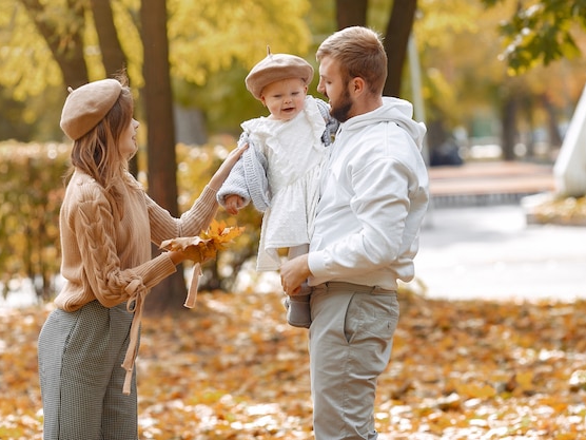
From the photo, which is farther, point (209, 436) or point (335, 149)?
point (209, 436)

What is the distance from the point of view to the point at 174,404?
33.6 feet

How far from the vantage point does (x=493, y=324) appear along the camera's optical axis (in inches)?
564

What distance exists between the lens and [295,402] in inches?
398

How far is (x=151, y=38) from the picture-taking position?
13515 millimetres

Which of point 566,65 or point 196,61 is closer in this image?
point 196,61

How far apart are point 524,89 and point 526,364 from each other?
2219 inches

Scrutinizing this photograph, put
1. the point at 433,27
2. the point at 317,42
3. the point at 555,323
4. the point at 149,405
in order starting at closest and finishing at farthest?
1. the point at 149,405
2. the point at 555,323
3. the point at 433,27
4. the point at 317,42

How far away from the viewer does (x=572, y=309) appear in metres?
15.2

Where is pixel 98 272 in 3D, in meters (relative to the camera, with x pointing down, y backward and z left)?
(0.18, -5.36, 0.66)

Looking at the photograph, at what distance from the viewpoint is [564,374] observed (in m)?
10.6

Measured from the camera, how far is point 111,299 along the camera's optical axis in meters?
5.46

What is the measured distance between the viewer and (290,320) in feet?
18.7

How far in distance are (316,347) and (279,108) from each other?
0.86 meters

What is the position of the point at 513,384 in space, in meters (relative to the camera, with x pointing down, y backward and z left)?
(1.05, -10.11, -1.41)

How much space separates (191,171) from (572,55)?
214 inches

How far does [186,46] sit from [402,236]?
1766 centimetres

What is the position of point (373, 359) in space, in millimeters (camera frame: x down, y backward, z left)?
(478, -5457, -277)

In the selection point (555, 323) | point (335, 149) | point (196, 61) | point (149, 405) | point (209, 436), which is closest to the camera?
point (335, 149)

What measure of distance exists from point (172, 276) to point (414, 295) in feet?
9.36

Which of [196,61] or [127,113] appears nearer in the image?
[127,113]

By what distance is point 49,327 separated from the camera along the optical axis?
563 cm

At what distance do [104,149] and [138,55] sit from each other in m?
12.3
